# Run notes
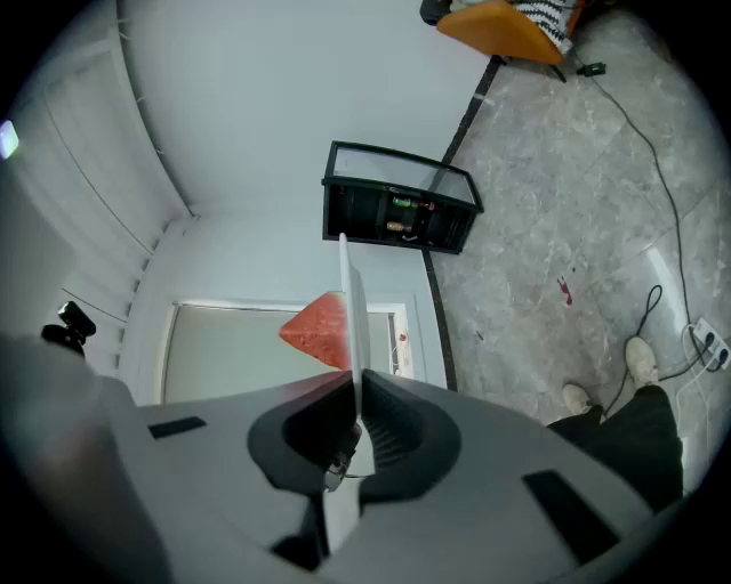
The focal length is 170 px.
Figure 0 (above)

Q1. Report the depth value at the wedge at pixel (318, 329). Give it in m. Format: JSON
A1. {"estimate_m": 0.12}

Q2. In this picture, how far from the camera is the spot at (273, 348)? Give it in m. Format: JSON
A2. {"estimate_m": 1.25}

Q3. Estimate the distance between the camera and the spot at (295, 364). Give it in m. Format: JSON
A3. {"estimate_m": 1.23}

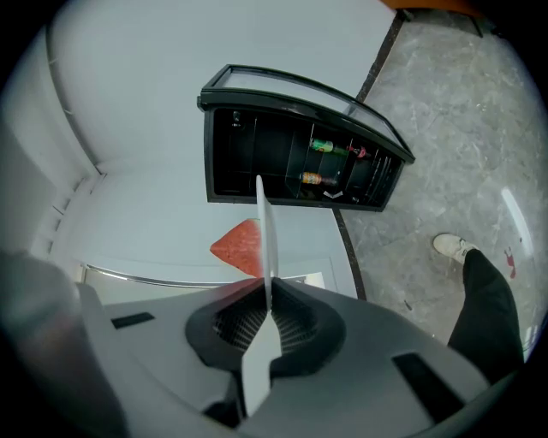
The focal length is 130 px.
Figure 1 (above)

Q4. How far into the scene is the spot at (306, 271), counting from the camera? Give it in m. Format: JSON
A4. {"estimate_m": 0.82}

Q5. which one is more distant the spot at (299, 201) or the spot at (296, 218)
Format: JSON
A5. {"estimate": "spot at (296, 218)"}

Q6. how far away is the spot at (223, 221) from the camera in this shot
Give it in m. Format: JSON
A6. {"estimate_m": 0.89}

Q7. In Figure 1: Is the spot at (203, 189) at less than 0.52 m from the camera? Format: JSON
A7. {"estimate": false}

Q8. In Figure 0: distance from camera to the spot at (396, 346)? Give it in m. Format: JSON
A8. {"estimate_m": 1.44}

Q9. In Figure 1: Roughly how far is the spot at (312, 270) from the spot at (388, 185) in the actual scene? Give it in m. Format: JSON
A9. {"estimate_m": 0.74}

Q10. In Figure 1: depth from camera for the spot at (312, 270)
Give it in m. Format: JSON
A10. {"estimate_m": 0.83}

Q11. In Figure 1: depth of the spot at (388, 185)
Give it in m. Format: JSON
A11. {"estimate_m": 0.62}

